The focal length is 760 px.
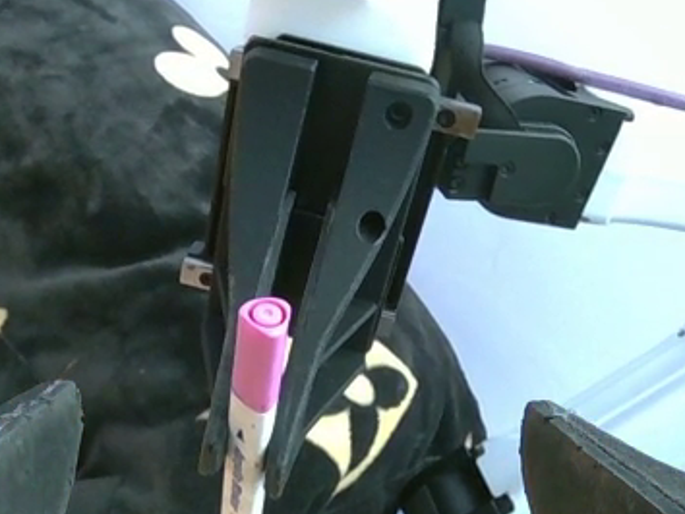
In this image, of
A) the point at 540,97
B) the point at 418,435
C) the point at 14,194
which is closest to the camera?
the point at 540,97

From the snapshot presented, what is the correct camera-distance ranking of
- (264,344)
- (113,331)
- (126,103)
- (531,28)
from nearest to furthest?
(264,344)
(113,331)
(126,103)
(531,28)

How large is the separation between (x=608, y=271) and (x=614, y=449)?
676 millimetres

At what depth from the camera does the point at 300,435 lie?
0.719 feet

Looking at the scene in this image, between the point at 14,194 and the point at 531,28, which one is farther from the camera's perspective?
the point at 531,28

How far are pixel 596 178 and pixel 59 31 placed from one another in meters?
0.34

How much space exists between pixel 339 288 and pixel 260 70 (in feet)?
0.22

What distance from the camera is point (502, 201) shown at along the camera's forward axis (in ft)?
1.11

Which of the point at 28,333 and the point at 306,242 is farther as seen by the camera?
the point at 28,333

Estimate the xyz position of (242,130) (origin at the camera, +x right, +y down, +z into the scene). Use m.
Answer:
(-0.029, -0.037, 0.223)

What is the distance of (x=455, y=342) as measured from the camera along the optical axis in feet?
2.59

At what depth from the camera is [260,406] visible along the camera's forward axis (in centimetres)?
18.9

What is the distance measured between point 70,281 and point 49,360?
1.81 inches

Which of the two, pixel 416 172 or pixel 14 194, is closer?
pixel 416 172

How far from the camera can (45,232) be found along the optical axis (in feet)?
1.38

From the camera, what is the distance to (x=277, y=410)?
0.675ft

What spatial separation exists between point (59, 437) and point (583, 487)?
9.0cm

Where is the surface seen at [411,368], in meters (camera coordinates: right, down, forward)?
(0.042, 0.069, 0.467)

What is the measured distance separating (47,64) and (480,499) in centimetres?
38.1

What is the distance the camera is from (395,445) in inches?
18.20

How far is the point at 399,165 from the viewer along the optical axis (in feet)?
0.73

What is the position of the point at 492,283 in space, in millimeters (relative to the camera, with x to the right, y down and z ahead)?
(150, 28, 772)

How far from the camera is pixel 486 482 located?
1.594ft
